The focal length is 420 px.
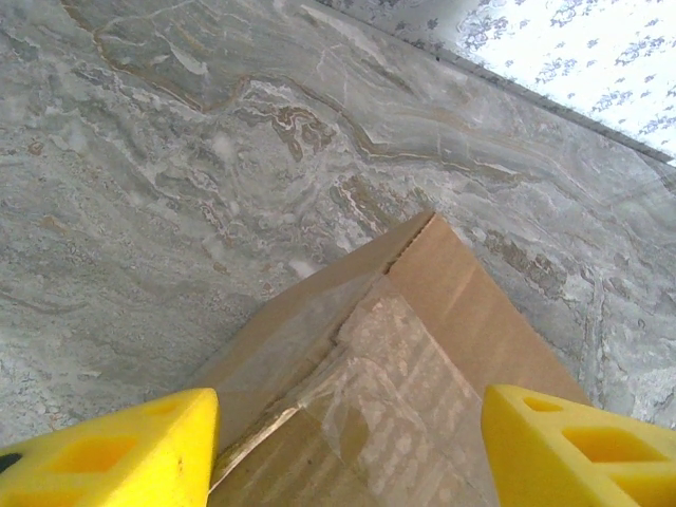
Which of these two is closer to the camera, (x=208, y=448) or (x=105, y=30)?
(x=208, y=448)

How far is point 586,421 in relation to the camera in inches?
2.76

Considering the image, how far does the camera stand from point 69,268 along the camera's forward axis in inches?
9.14

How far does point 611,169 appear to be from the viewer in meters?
0.566

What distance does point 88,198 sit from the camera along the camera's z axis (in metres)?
0.247

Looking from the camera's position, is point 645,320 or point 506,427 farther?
point 645,320

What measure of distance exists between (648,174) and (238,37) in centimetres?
61.3

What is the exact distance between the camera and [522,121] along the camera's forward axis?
493 millimetres

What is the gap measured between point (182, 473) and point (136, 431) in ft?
0.038

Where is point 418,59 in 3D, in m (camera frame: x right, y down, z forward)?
(0.079, -0.204, 0.432)

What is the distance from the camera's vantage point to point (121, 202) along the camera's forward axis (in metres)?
0.255

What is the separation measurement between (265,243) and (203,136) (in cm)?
8.8

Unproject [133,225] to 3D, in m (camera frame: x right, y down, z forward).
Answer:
(-0.129, -0.018, 0.255)

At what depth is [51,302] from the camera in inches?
8.81

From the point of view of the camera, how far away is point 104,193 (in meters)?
0.252

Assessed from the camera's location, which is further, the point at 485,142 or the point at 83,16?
the point at 485,142

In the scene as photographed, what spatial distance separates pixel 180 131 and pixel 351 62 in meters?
0.181
